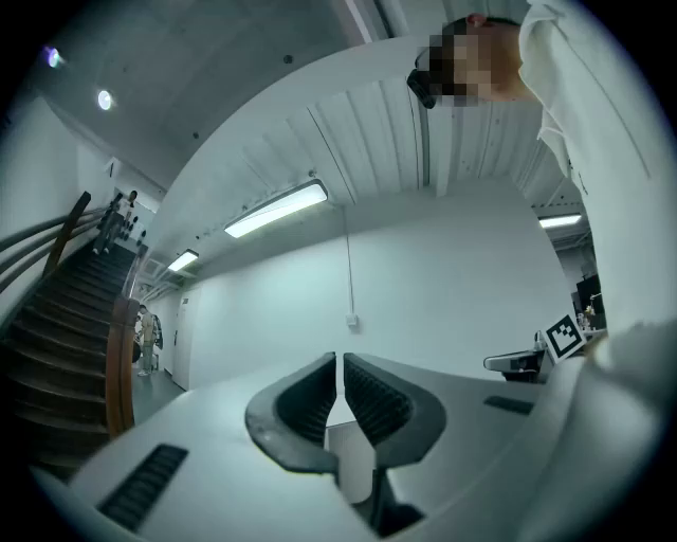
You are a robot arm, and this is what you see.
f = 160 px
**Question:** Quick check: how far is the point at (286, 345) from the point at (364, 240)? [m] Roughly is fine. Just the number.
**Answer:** 1.3

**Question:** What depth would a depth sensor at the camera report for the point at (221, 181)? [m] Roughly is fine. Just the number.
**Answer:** 1.3

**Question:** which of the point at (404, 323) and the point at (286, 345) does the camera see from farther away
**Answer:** point at (286, 345)

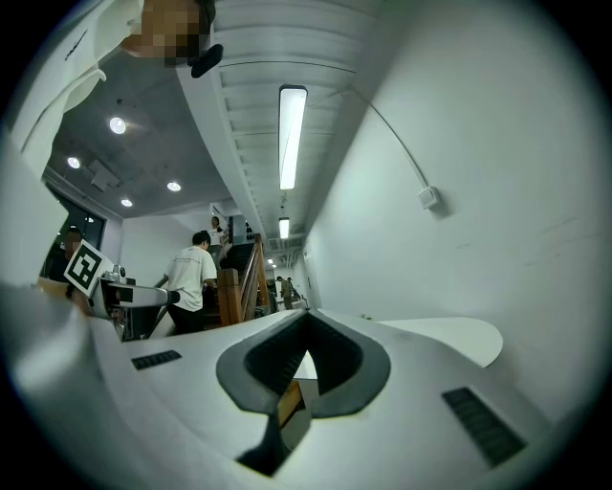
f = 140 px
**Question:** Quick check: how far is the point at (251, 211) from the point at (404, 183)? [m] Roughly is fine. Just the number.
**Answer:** 2.3

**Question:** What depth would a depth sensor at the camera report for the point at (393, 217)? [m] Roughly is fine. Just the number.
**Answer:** 0.9

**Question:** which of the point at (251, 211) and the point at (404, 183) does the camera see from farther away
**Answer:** point at (251, 211)

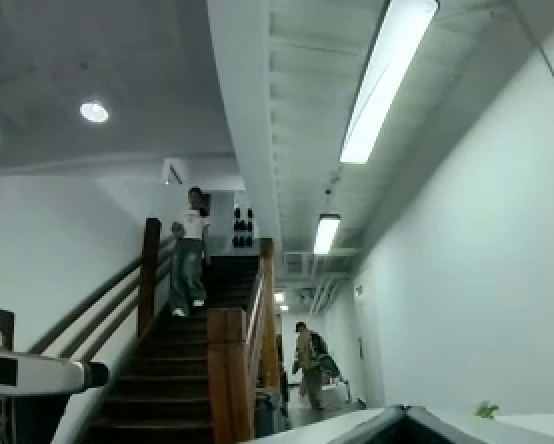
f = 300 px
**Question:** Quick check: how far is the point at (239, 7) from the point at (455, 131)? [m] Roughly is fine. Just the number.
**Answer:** 1.4

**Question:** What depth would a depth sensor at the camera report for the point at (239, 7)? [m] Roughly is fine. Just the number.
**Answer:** 1.2

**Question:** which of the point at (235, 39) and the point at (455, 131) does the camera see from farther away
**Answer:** point at (455, 131)

